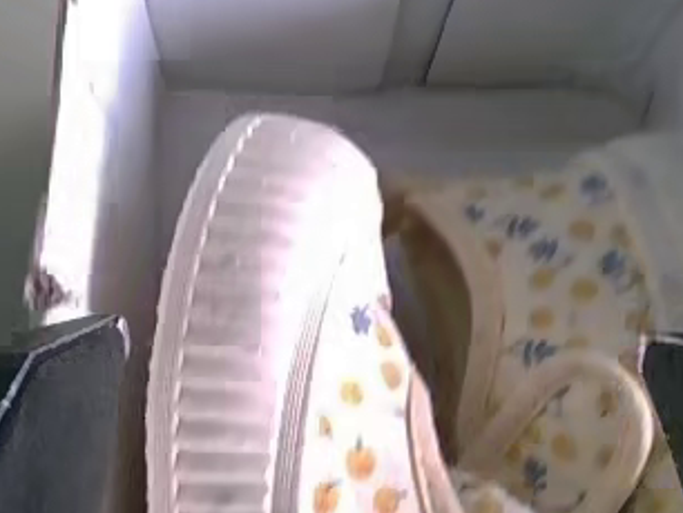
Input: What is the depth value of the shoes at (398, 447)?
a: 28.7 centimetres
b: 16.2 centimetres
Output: b: 16.2 centimetres
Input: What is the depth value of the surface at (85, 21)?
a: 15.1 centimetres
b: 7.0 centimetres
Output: a: 15.1 centimetres
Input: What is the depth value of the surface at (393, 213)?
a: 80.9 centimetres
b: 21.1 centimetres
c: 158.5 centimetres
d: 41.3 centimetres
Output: b: 21.1 centimetres
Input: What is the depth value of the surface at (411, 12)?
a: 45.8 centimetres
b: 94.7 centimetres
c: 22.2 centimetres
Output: c: 22.2 centimetres
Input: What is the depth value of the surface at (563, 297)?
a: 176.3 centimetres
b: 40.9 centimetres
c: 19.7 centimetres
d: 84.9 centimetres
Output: c: 19.7 centimetres
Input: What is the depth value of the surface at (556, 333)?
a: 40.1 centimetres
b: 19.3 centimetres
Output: b: 19.3 centimetres
